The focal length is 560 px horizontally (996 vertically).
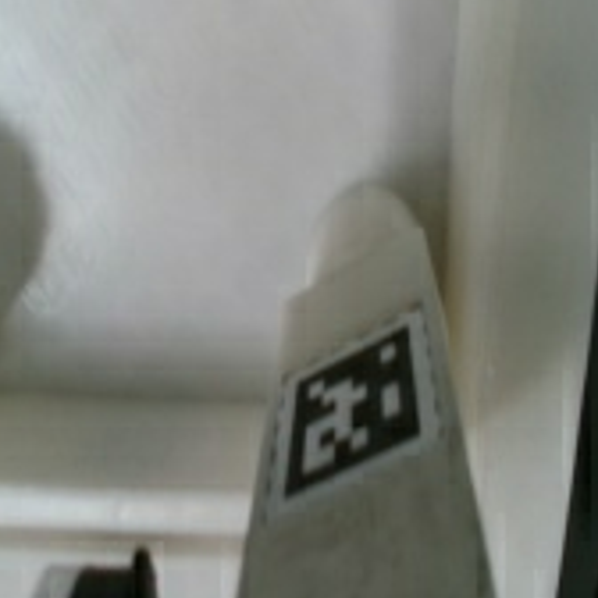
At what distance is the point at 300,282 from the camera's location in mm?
148

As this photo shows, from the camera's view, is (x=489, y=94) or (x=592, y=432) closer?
(x=489, y=94)

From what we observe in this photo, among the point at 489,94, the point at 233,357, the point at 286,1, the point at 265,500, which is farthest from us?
the point at 233,357

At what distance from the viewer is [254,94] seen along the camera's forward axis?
139mm

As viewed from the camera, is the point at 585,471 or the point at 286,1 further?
the point at 585,471

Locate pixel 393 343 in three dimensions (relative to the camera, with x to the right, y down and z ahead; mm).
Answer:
(16, 4, 93)

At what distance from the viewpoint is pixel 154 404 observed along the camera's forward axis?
0.157 meters

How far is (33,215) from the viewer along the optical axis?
0.494ft

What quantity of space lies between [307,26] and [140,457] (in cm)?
7.2

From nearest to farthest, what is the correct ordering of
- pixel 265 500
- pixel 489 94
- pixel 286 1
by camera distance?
pixel 265 500 → pixel 489 94 → pixel 286 1

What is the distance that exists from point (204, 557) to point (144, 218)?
51 mm

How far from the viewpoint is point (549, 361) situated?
11.8 cm

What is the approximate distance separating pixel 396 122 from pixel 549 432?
54 millimetres

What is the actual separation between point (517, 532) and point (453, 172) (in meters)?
0.050

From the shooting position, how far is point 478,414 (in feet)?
0.402

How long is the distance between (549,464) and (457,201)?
4.0cm

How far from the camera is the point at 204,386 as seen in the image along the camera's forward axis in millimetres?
157

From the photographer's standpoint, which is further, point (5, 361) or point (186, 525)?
point (5, 361)

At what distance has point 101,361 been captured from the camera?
0.518 feet

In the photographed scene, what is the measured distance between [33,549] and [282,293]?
0.229 feet

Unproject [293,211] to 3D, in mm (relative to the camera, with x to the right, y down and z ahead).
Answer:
(-1, -13, 144)

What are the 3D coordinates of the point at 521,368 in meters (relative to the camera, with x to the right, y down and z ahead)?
(0.048, 0.008, 0.119)

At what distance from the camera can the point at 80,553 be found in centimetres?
14.1
